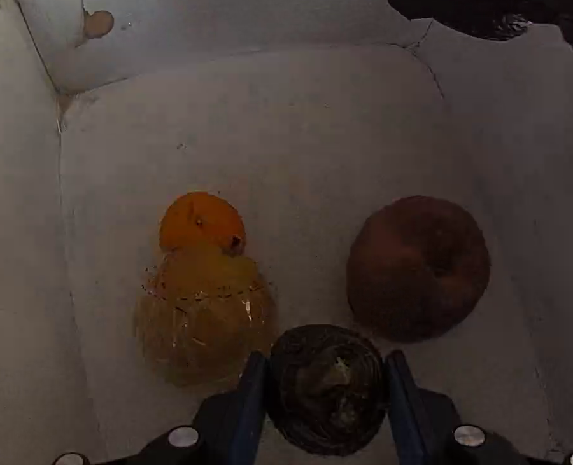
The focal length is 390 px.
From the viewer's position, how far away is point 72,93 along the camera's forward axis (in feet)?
0.66

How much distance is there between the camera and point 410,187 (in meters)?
0.21

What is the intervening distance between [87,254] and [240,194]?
85 mm

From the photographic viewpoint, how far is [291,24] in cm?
21.5

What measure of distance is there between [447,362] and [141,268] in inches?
6.43

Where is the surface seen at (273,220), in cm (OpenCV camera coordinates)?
(-0.7, -0.6, 19.8)

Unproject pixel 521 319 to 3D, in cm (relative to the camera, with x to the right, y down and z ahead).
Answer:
(13.7, 4.9, 19.5)

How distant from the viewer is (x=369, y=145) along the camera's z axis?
0.22 metres

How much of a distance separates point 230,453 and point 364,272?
0.319 feet

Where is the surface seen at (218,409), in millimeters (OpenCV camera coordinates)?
(-18, 43, 89)

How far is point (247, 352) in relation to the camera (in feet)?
0.47

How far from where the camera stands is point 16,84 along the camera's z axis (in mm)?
140

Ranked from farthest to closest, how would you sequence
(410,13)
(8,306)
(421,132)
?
1. (421,132)
2. (8,306)
3. (410,13)

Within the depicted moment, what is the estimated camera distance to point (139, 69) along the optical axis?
0.21m

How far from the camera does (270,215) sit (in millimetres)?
199

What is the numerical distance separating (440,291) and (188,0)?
0.625 ft

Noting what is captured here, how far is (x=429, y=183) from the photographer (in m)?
0.21

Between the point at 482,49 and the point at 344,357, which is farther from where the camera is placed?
the point at 482,49

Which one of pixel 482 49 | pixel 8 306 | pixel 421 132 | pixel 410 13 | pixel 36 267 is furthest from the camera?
pixel 421 132

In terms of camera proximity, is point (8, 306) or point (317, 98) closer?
point (8, 306)

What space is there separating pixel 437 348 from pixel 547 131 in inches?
5.01

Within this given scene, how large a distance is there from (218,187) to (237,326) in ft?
0.28

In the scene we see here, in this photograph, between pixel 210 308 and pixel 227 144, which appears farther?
pixel 227 144
